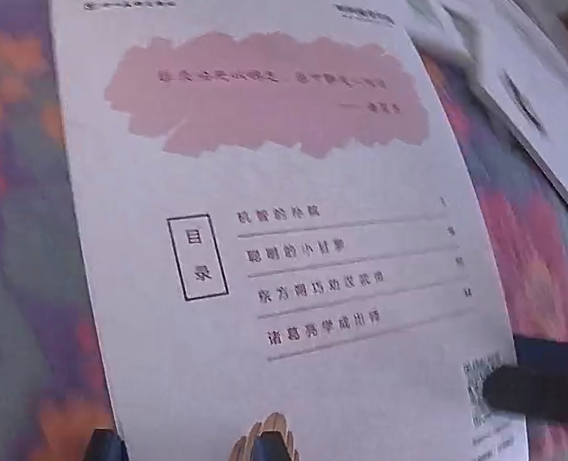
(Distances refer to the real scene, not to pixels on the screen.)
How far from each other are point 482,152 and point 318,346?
16.3 centimetres

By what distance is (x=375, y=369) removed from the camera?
0.157m

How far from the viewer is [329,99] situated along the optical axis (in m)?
0.192

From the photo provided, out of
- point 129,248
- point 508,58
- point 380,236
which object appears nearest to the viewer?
point 129,248

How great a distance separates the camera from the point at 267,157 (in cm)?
16.7

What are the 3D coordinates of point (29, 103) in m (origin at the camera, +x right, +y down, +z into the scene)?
(-0.079, -0.045, 0.139)

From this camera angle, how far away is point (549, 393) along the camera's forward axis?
0.518 feet

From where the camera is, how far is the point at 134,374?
0.396 ft

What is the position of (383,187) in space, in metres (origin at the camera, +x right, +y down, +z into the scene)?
(0.039, -0.017, 0.188)

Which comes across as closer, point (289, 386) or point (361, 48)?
point (289, 386)

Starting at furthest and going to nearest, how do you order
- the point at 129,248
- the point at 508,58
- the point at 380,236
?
the point at 508,58, the point at 380,236, the point at 129,248

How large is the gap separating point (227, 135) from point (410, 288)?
0.280ft

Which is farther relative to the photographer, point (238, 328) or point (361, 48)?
point (361, 48)

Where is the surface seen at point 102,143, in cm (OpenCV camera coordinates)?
(-5.5, -2.8, 14.2)

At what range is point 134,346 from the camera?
4.86 inches

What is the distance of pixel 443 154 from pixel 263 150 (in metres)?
0.095

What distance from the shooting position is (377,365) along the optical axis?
6.22 inches

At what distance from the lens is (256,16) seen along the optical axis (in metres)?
0.194

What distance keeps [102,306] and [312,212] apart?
0.078 meters

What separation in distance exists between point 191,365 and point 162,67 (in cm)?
10.4

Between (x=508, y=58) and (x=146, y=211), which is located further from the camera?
(x=508, y=58)

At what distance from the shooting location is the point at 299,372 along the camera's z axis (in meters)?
0.143

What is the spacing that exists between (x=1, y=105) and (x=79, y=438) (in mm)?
107
